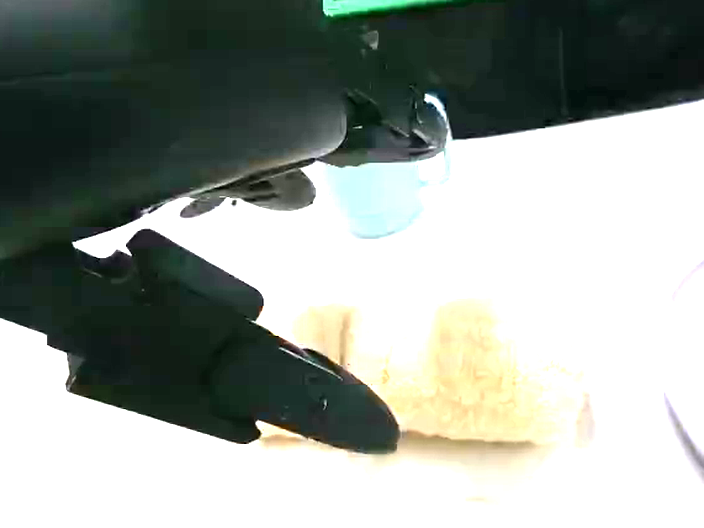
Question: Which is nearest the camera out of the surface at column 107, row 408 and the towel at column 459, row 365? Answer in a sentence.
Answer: I'd say the towel at column 459, row 365.

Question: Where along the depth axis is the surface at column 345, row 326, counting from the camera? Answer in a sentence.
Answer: Its depth is about 20.4 centimeters.

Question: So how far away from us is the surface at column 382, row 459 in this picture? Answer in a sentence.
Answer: It's about 21.6 centimeters away.

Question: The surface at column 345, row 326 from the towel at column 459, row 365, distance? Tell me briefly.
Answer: ~5.0 centimeters

